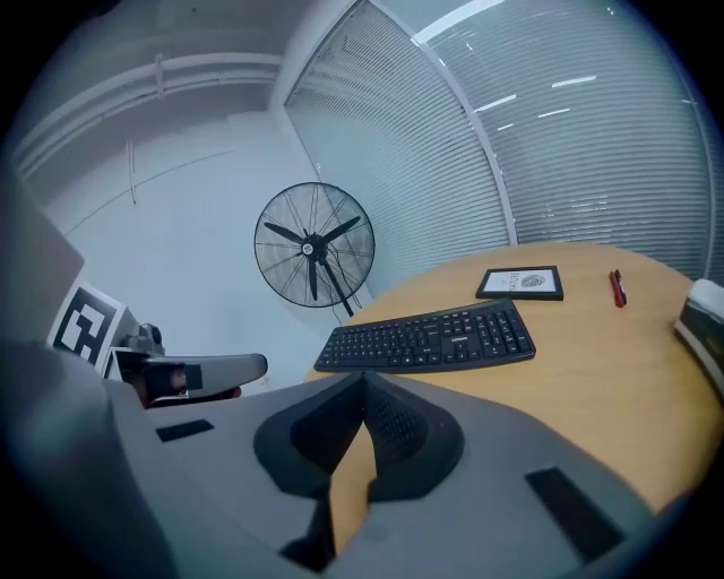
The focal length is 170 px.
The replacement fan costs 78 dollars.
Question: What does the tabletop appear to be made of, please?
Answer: Wood or wood-effect laminate

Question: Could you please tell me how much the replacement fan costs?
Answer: The replacement fan costs 78 dollars.

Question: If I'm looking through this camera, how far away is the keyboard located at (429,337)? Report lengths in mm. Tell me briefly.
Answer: 302 millimetres from the camera.

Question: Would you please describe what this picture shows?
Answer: A wide-angle view past a grey gripper shows a round table with a keyboard, a framed item and a red and black pen-like object on it, with a black fan and glass panels with blinds behind.

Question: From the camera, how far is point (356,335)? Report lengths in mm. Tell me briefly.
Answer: I'd say 408 millimetres.

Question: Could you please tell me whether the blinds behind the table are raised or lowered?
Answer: The blinds are lowered.

